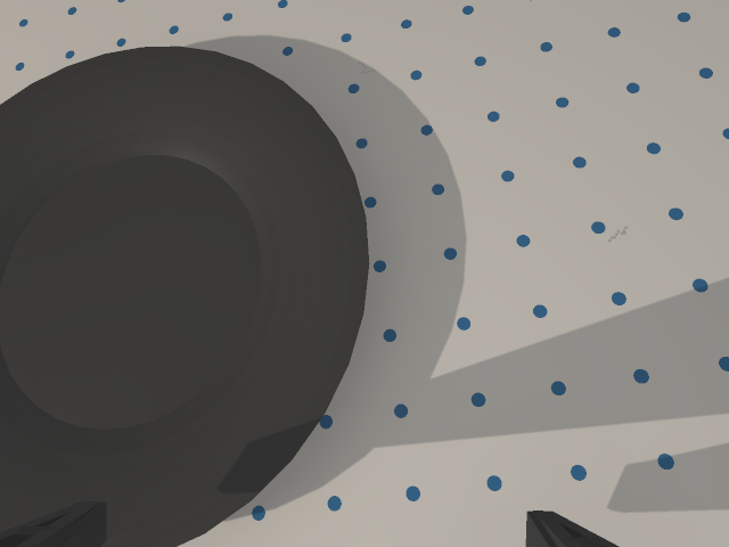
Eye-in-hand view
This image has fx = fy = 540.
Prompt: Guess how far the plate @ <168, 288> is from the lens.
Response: ~6.6 inches

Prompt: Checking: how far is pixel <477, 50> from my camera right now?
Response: ~7.1 inches

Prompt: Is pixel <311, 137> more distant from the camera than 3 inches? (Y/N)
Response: Y

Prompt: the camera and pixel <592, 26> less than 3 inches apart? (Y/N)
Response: N

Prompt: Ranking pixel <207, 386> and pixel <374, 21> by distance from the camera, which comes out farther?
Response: Pixel <374, 21>

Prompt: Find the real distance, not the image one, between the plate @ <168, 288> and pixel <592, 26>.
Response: ~6.3 inches

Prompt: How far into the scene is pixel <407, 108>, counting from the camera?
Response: ~7.0 inches

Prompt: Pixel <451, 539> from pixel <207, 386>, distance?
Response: ~3.1 inches

